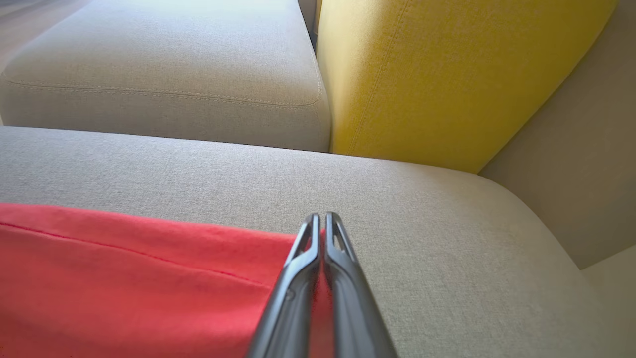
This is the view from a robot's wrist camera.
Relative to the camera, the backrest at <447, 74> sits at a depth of 0.356 m.
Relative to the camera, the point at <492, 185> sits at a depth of 0.372 m.
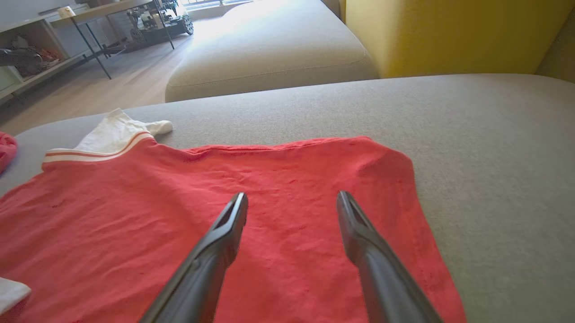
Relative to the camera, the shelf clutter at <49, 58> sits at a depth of 1.817 m.
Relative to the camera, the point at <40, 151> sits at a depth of 0.312 m.
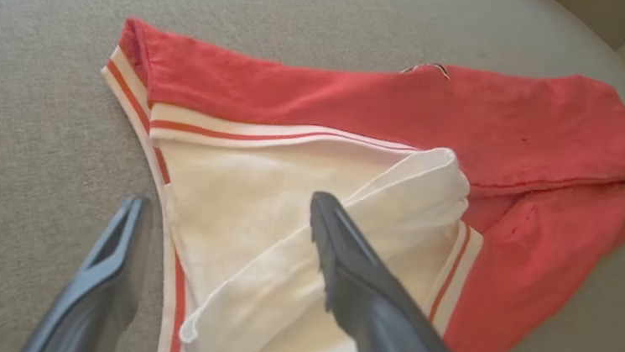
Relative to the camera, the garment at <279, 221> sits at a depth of 0.172 m.
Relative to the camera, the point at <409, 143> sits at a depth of 0.244 m.
